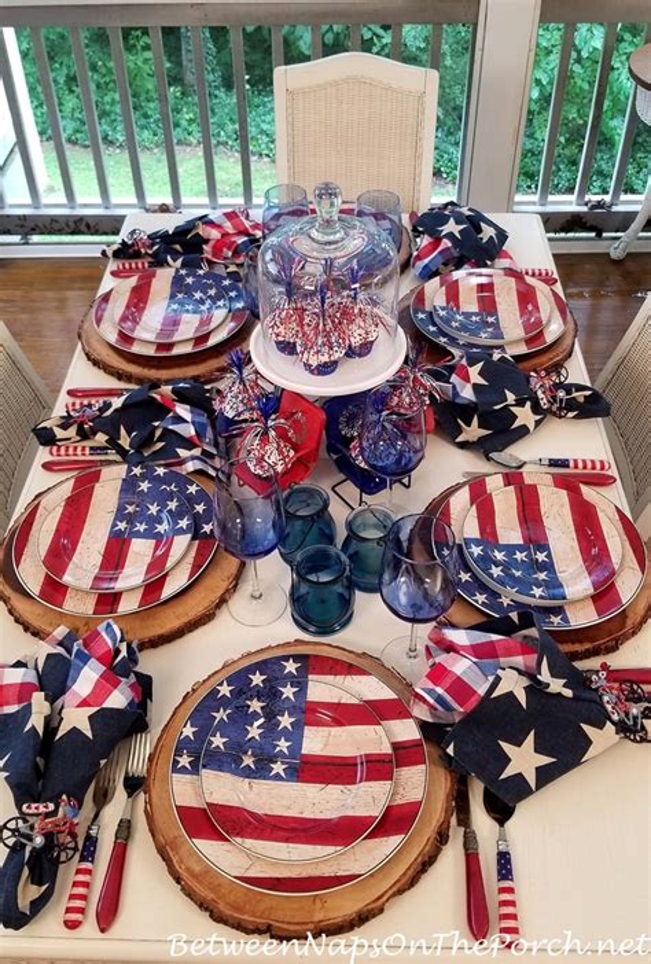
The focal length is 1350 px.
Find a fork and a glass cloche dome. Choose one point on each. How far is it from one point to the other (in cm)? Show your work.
Fork: pixel (122, 831), depth ~ 147.1 cm
Glass cloche dome: pixel (328, 301), depth ~ 176.9 cm
Difference across the image ~ 65.6 cm
Depth difference = 176.9 - 147.1 = 29.8 cm
Straight-line distance = sqrt(difference across the image**2 + depth difference**2) = sqrt(65.6**2 + 29.8**2) = 72.1 cm
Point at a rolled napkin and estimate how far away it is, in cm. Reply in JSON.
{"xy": [514, 706], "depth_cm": 153.6}
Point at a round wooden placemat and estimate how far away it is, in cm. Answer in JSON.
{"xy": [293, 907], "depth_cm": 139.6}
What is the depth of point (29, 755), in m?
1.480
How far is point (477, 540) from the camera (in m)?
1.733
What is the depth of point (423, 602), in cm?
154.0
